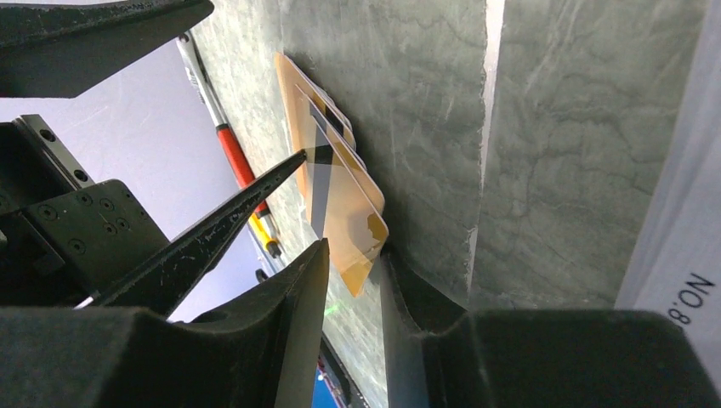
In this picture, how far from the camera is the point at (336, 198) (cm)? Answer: About 15.7 cm from the camera.
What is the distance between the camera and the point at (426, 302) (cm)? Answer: Roughly 8.4 cm from the viewpoint.
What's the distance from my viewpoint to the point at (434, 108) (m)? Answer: About 0.090 m.
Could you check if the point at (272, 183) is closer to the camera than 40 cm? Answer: Yes
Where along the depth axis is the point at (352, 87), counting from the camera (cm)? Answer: Its depth is about 12.2 cm.
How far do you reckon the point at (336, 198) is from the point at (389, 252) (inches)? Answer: Just about 1.7 in.
